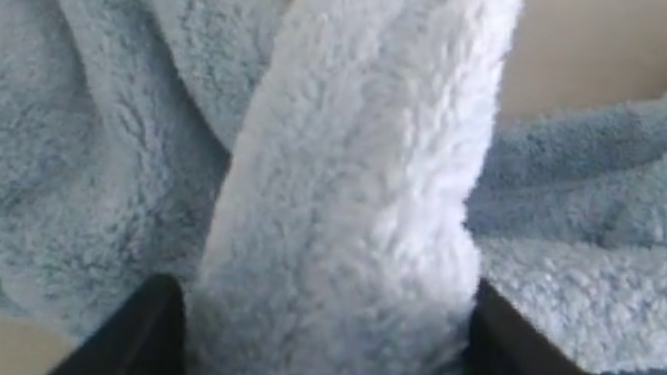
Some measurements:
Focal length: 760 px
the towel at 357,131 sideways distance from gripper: Right by 0.5 centimeters.
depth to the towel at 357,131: 10.4 centimeters.
